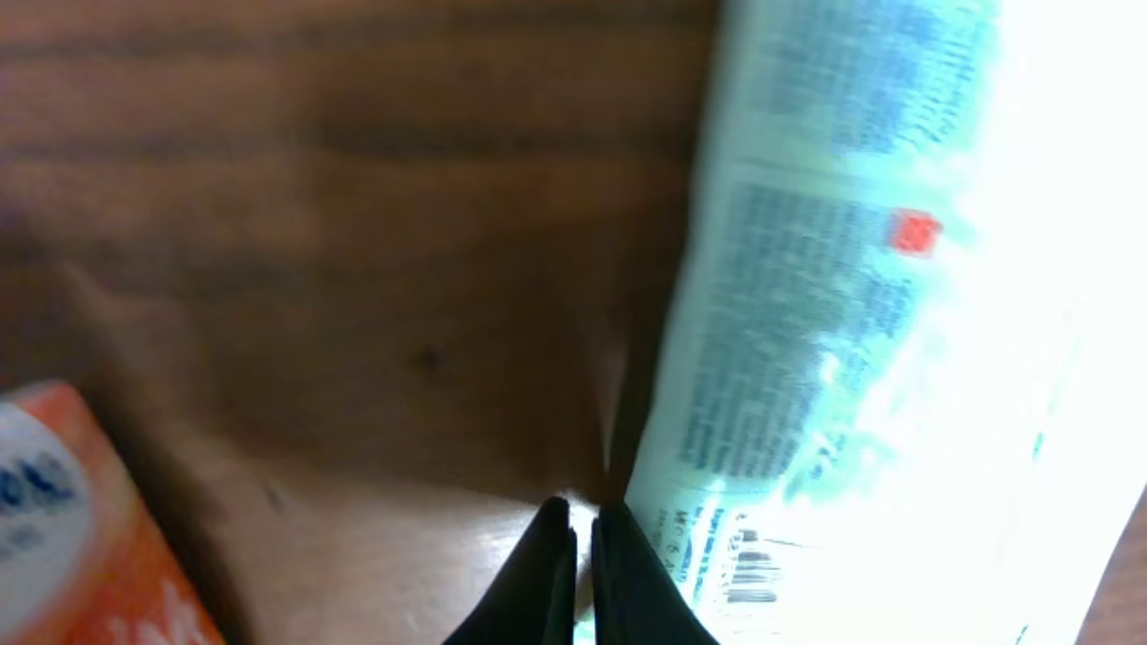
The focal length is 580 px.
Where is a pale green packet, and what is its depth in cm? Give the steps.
Position in the image: (843, 477)
Edge pixels: (670, 320), (1075, 322)
Span in the image = √((1075 - 670)² + (322 - 320)²) = 405 px
Real span ≈ 6.6 cm
Depth = focal length × real span / span in the image = 580 × 6.6 / 405 = 9.5 cm
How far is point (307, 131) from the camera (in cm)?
8.6
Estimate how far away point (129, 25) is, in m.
0.082
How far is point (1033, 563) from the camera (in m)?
0.106
